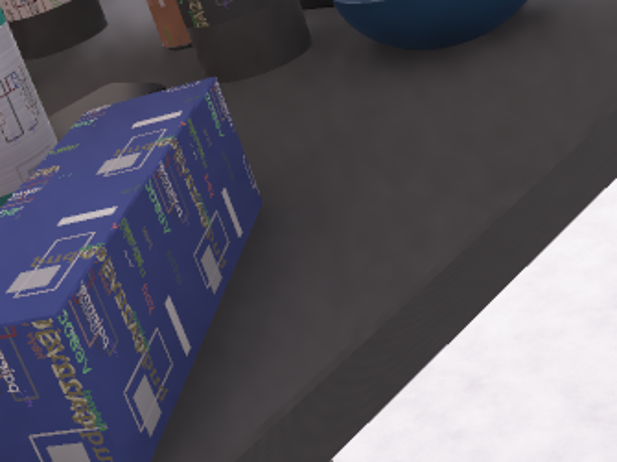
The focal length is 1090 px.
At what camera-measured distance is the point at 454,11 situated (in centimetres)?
59.2

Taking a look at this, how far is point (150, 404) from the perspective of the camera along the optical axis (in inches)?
14.27

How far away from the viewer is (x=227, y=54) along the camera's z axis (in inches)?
27.52

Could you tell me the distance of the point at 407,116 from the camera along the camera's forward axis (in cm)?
55.7

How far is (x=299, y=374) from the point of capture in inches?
14.85

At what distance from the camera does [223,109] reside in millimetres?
489

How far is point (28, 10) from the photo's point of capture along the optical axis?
959mm
